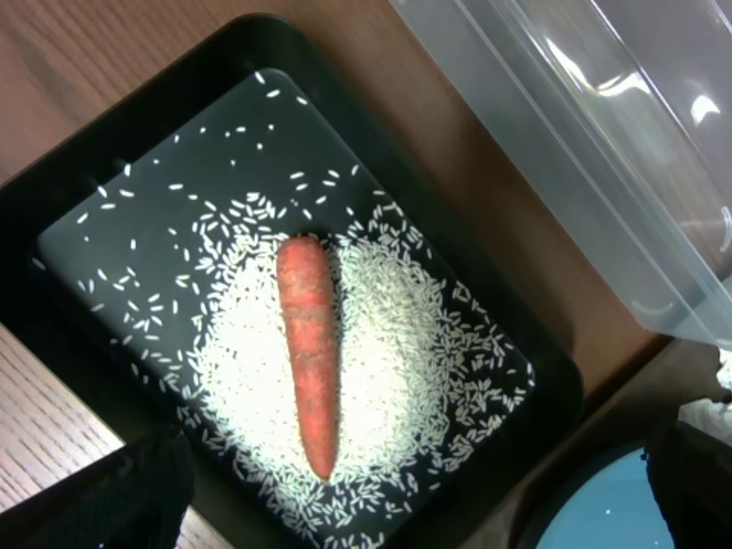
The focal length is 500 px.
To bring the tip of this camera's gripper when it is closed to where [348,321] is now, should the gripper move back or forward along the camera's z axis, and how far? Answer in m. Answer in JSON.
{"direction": "forward", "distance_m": 0.190}

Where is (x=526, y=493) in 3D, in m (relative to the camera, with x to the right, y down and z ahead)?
(0.100, 0.136, 0.299)

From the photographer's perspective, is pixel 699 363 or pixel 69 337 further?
pixel 699 363

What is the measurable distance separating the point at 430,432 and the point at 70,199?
0.230 metres

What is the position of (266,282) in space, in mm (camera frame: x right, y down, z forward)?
(-54, 5, 279)

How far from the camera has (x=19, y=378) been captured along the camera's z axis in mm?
267

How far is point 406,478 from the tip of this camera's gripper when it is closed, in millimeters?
213

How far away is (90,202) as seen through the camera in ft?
0.884

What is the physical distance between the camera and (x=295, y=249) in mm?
259

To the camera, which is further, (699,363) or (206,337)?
(699,363)

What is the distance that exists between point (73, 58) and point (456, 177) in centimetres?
21.2

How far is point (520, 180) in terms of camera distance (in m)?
0.301

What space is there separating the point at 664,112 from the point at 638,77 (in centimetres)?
3.0

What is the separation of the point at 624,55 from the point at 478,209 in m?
0.147

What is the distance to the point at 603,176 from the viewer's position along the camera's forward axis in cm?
22.2

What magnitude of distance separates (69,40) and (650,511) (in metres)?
0.440

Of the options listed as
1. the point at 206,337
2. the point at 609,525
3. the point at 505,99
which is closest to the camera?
the point at 505,99

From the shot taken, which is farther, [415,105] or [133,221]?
[415,105]

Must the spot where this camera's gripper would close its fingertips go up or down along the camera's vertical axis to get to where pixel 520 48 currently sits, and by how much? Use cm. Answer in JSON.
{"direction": "up", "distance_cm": 13.2}

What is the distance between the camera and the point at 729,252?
31.5 cm

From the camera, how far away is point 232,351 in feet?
0.906

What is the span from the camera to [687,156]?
315mm

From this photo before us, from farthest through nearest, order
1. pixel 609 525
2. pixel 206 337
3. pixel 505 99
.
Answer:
pixel 609 525 > pixel 206 337 > pixel 505 99

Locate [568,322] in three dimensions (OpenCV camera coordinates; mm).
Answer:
(129, 31, 305)

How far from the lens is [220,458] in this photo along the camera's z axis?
275 millimetres

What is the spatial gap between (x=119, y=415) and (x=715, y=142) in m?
0.380

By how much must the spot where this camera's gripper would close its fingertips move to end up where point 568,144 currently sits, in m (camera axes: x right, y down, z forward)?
(0.089, -0.097, 0.135)
